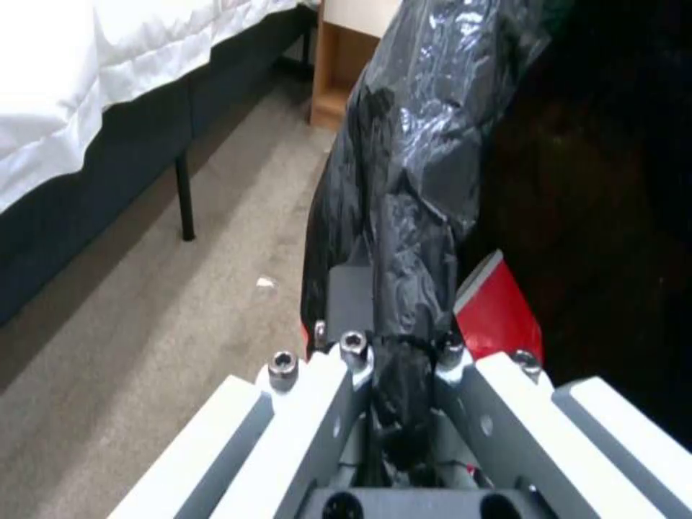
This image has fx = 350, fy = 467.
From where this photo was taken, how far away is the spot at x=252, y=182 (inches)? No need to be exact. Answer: approx. 38 in
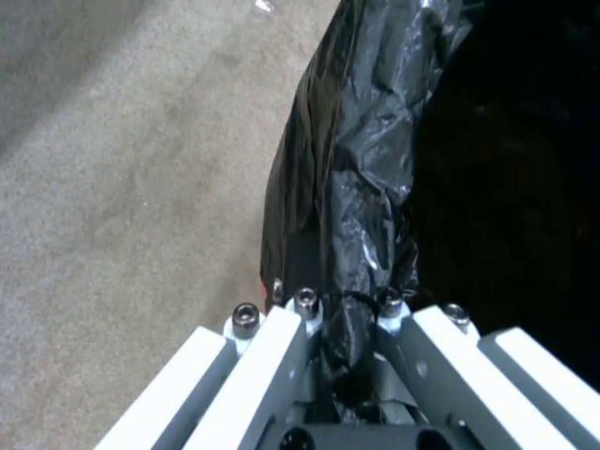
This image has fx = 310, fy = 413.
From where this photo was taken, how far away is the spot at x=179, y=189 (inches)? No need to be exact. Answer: approx. 18 in
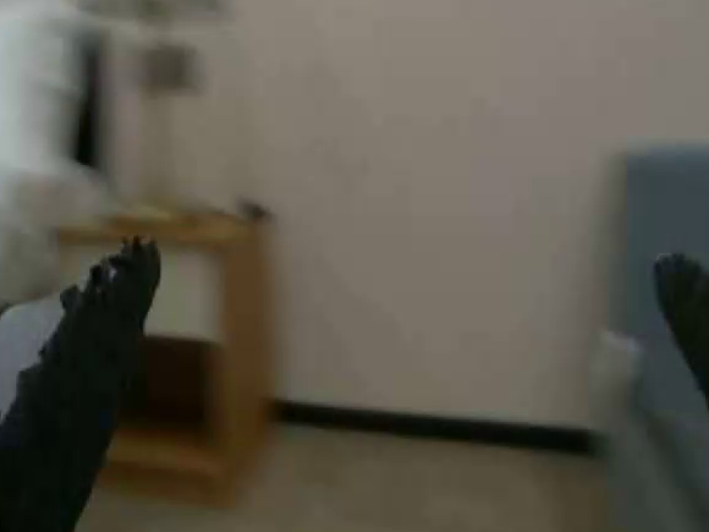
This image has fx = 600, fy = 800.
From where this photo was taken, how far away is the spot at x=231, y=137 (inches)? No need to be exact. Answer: approx. 62 in
